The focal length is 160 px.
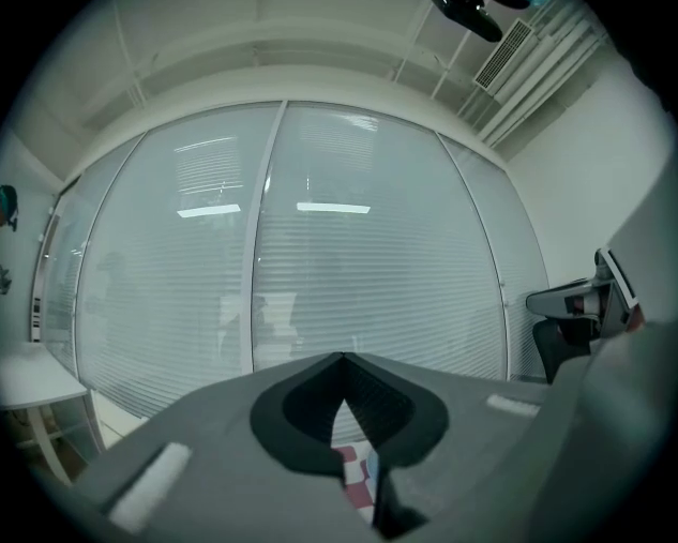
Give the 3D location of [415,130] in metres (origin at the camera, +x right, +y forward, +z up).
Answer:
(0.515, 0.834, 0.968)

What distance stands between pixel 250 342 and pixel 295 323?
0.129 metres

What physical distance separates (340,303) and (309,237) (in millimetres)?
223

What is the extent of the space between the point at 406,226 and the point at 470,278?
369 millimetres

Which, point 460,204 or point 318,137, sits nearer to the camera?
point 318,137

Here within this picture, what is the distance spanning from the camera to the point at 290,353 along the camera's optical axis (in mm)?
396

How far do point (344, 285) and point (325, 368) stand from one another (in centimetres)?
39.0

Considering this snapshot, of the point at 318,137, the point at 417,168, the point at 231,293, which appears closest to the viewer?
the point at 231,293

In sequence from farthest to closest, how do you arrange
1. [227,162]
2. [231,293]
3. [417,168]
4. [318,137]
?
1. [417,168]
2. [318,137]
3. [227,162]
4. [231,293]

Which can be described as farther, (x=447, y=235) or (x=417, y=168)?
(x=417, y=168)

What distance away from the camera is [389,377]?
0.226 feet

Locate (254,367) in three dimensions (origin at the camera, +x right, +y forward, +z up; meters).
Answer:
(-0.224, 0.363, -0.255)

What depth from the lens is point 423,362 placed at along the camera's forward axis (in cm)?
45.4

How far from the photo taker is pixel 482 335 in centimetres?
52.3

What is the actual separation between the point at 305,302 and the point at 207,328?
291mm

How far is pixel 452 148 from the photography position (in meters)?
0.872

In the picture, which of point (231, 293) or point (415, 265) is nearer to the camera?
point (231, 293)

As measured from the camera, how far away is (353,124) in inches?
27.85

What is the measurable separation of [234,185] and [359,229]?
0.477m

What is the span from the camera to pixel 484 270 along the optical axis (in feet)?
2.016

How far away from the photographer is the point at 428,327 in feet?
1.603

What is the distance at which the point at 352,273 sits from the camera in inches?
19.16

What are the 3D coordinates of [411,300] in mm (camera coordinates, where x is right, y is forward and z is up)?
(239, 501, -95)
